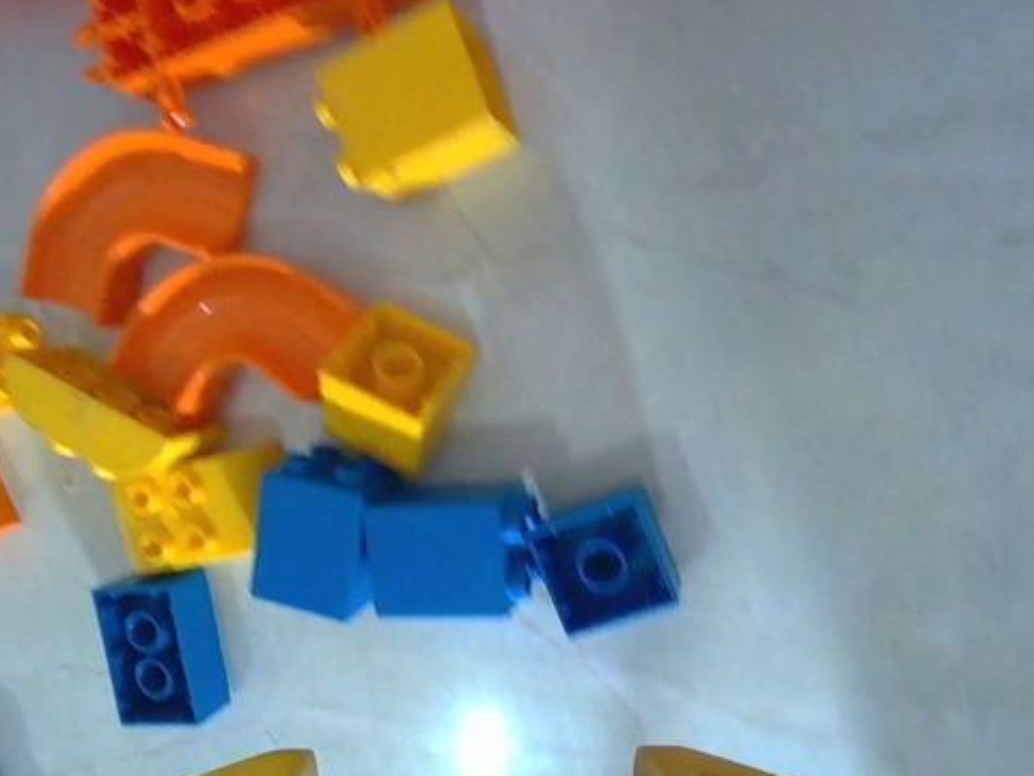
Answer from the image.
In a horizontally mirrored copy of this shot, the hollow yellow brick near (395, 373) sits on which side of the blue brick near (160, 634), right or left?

Left

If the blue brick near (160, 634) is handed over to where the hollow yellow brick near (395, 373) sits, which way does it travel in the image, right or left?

Right

